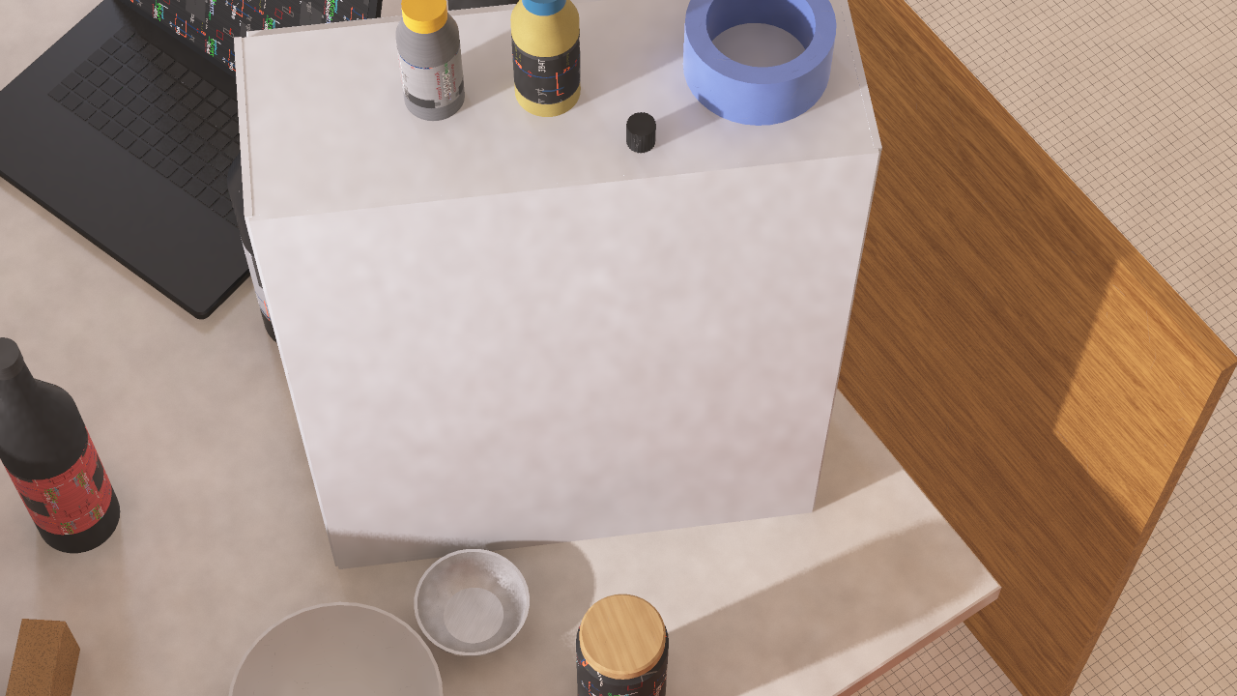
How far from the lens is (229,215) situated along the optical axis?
7.128 feet

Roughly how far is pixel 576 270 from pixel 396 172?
0.17m

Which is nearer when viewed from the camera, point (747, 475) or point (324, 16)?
point (747, 475)

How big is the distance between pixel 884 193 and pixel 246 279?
0.64m

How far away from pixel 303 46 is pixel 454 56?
140mm

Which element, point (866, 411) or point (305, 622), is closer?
point (305, 622)

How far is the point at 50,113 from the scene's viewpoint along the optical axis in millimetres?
2234

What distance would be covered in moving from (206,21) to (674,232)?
0.84 metres

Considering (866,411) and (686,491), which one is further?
(866,411)

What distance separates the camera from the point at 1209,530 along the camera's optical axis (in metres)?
2.69

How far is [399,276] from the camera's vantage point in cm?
158.3

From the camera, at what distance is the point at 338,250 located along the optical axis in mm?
1543

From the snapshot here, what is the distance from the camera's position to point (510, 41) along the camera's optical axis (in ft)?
5.16

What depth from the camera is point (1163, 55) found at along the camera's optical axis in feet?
10.03

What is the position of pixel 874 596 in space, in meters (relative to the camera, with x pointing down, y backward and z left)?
(0.225, -1.986, -0.231)

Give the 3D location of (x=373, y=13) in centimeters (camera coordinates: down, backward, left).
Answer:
(-31.5, -206.7, 23.0)

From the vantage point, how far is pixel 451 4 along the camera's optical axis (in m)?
2.04
